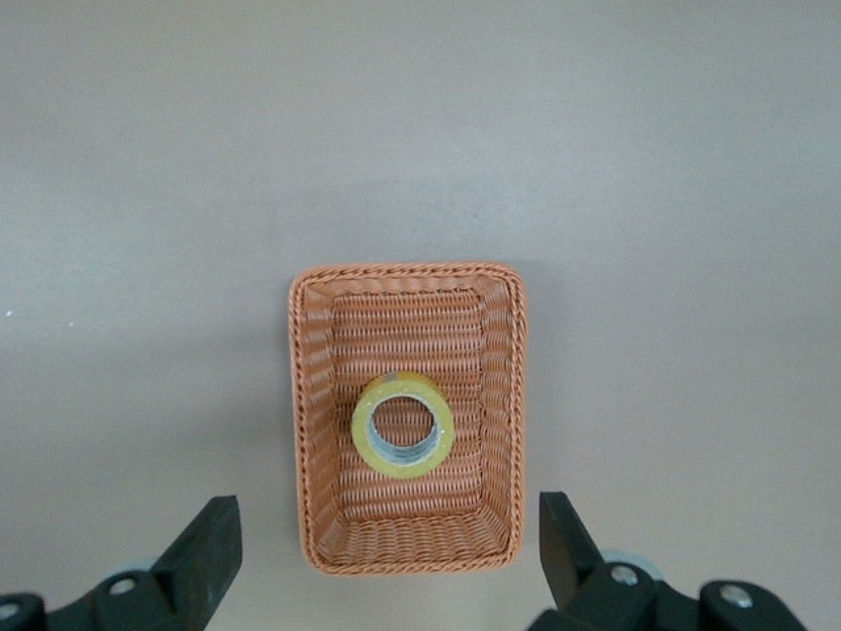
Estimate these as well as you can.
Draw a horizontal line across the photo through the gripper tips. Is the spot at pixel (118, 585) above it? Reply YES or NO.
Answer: NO
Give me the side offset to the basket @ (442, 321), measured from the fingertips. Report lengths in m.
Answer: 0.035 m right
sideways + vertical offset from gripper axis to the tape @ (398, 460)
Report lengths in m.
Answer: 0.013 m left, 0.144 m down
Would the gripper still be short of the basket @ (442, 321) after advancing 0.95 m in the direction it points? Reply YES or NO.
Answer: NO
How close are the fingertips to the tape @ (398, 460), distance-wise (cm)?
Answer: 41.1 cm
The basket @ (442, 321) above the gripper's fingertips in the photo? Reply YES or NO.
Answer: YES
